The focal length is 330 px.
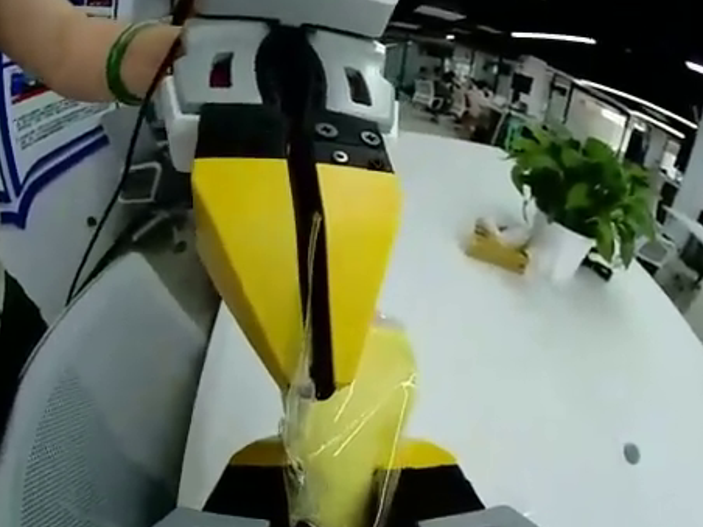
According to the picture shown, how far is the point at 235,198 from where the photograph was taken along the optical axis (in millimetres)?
63

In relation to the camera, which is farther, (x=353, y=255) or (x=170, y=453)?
(x=170, y=453)

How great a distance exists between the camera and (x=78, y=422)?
7.91 inches

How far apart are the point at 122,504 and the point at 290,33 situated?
397mm

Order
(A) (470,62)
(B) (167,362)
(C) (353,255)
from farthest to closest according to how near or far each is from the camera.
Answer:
(A) (470,62), (B) (167,362), (C) (353,255)

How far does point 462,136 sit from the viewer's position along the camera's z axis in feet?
16.364

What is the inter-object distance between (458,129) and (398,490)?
19.369 ft

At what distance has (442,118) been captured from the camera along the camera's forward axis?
5.416 metres

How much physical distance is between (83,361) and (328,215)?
320 millimetres

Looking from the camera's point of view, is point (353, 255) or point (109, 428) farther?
point (109, 428)

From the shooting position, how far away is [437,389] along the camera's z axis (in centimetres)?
38.8

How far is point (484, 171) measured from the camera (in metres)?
1.231

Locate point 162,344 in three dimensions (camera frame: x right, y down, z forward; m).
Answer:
(-0.225, 0.092, 0.336)

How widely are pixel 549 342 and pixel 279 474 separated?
21.35 inches

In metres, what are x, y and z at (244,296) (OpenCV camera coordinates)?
(-0.020, 0.006, 0.059)

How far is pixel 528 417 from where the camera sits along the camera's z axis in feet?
1.163

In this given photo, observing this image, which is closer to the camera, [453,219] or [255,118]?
[255,118]

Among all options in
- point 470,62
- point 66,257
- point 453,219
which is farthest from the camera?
point 470,62

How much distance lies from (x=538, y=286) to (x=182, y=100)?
69.1 cm

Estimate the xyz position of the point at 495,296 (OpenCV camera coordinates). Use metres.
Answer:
(0.264, 0.056, 0.562)

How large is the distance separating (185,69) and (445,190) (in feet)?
3.170

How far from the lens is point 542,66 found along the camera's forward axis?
13.822ft

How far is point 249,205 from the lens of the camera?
0.209ft
